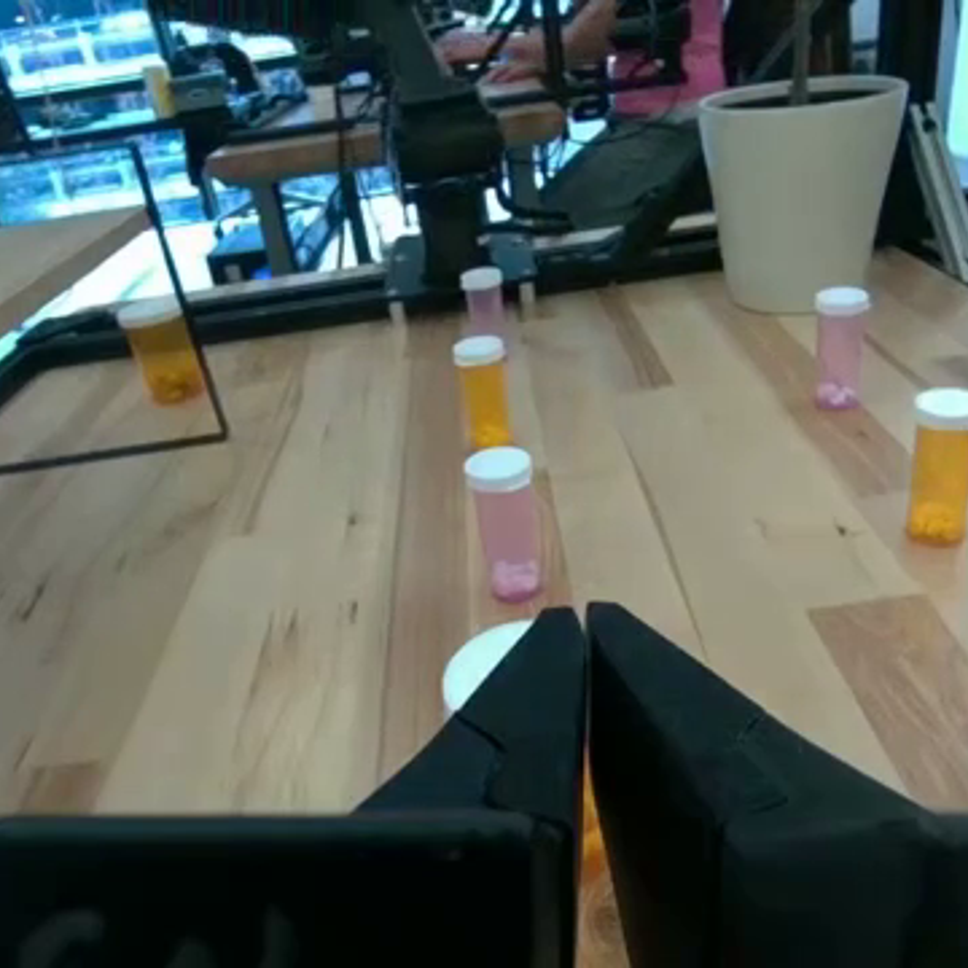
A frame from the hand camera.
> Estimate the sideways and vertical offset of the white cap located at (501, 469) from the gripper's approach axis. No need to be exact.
Left: 1 centimetre, then down: 5 centimetres.
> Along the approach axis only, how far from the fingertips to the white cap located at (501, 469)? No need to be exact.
23 centimetres.
